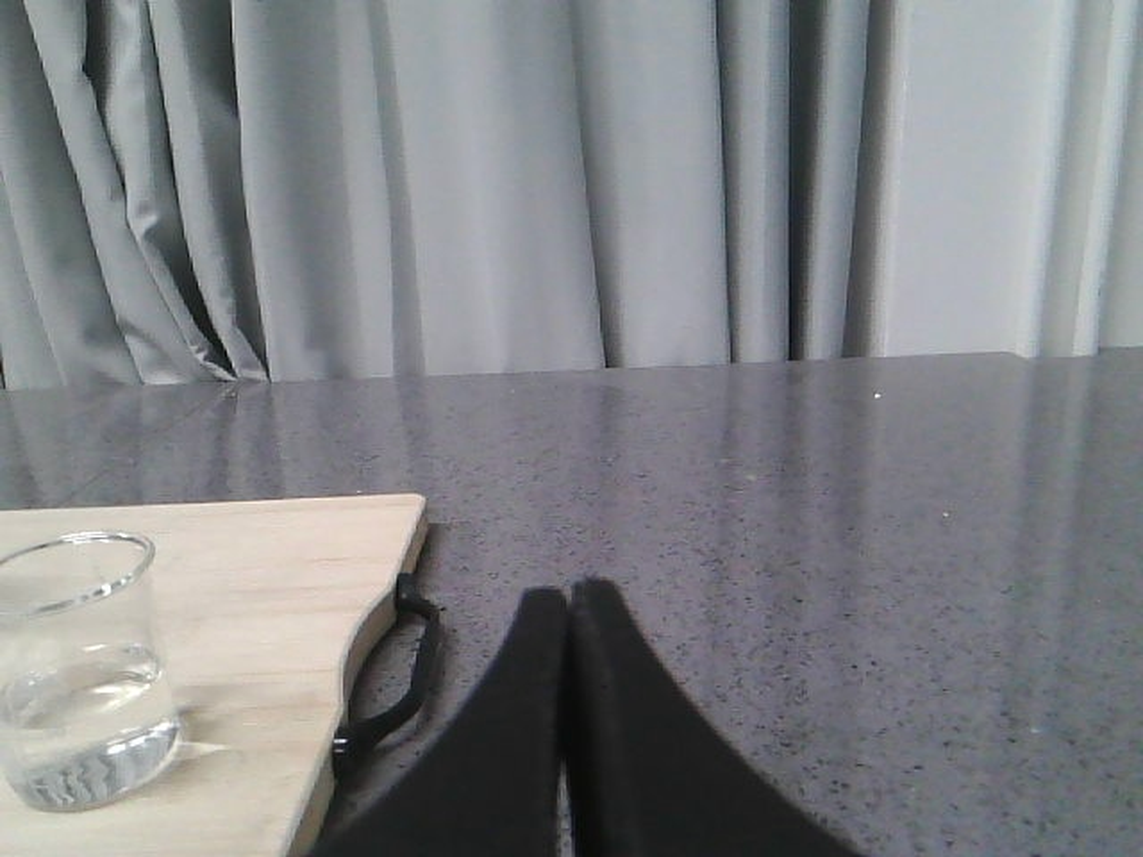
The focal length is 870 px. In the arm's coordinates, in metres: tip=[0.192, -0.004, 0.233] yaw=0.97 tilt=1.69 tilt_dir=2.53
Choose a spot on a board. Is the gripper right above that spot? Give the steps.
Board: at (270, 591)
Going straight down, the gripper lands: below the image
Offset right in the image ≈ -0.131 m
Offset up in the image ≈ 0.222 m
Image right, in the arm's axes = (cos(yaw), sin(yaw)) = (cos(0.97), sin(0.97)) = (0.565, 0.825)
Image up, in the arm's axes = (-sin(yaw), cos(yaw)) = (-0.825, 0.565)
Move = offset right · image right + offset up · image up = -0.131 · (0.565, 0.825) + 0.222 · (-0.825, 0.565) = (-0.257, 0.017) m
Goal = tip + move = (0.192, -0.004) + (-0.257, 0.017) = (-0.065, 0.013) m
Distance to move = √((-0.257)² + 0.017²) = 0.258 m
Lined up (within 0.02 m)? 0.258 ≥ 0.02, so no
